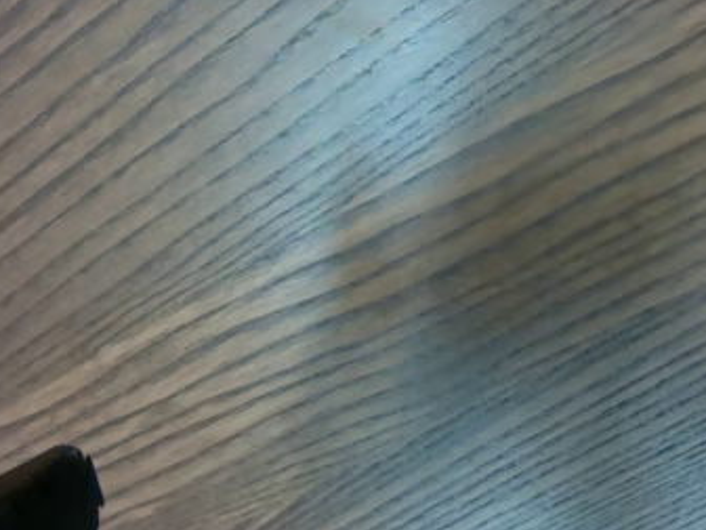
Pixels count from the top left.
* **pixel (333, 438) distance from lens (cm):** 22
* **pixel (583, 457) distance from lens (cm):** 21
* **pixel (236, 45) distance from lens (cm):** 20
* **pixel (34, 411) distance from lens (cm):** 24
